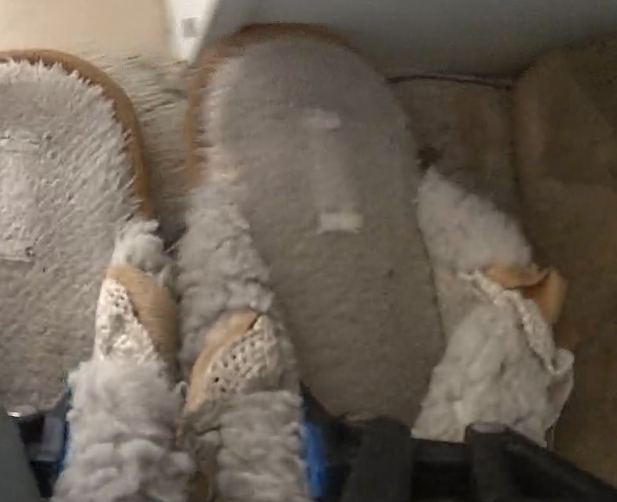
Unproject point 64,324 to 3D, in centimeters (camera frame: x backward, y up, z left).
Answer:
(-15.2, -2.1, 6.8)

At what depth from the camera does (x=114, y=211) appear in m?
0.164

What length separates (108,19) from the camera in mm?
231

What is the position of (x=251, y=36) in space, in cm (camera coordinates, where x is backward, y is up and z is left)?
(-19.7, 7.6, 1.8)

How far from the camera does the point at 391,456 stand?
0.090 m

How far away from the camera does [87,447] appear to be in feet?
0.309

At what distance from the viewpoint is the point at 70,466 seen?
9.1 cm

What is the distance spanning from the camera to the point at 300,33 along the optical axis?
0.669 feet

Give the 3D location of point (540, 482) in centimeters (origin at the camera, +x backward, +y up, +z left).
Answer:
(-8.4, -3.6, -3.9)

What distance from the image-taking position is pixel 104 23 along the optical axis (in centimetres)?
22.9

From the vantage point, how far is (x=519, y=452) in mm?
90

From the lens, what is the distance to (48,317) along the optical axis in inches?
5.92
